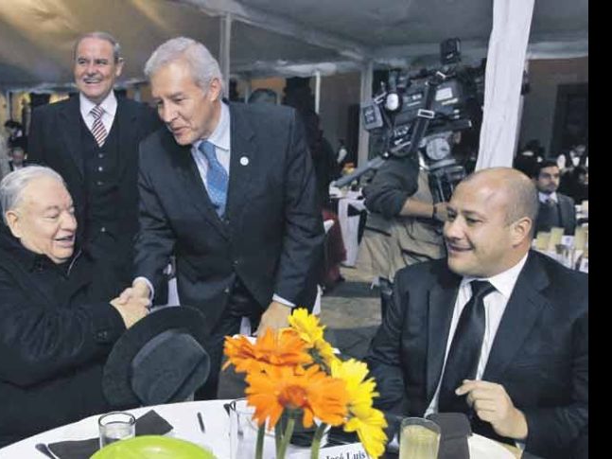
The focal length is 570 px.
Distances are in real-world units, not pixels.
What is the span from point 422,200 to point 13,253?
5.38 ft

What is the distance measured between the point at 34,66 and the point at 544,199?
4503 millimetres

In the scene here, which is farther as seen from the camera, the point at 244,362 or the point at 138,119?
the point at 138,119

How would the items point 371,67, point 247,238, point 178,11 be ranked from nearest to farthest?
point 247,238
point 371,67
point 178,11

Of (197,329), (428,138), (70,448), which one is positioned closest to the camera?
(70,448)

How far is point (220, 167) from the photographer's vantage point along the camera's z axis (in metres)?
2.07

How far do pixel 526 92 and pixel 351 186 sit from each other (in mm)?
3650

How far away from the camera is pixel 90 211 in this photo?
7.74ft

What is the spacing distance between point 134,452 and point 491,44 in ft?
6.57

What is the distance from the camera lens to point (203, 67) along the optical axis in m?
1.91

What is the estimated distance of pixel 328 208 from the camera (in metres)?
4.89

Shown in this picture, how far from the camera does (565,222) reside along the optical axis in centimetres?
361

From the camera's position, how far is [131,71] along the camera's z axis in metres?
3.61

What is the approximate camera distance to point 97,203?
235 cm

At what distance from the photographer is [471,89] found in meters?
2.40

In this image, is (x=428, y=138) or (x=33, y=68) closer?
(x=428, y=138)

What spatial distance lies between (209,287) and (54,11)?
9.53 feet

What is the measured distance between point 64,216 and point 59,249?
10 cm

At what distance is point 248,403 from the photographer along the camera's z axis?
668mm

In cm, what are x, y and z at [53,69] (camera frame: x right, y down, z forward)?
(-218, -138, 488)

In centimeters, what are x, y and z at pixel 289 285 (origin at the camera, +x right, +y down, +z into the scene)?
(-6, 20, 208)

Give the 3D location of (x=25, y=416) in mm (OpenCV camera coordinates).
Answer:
(-749, 500, 1504)

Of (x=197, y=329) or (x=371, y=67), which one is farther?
(x=371, y=67)
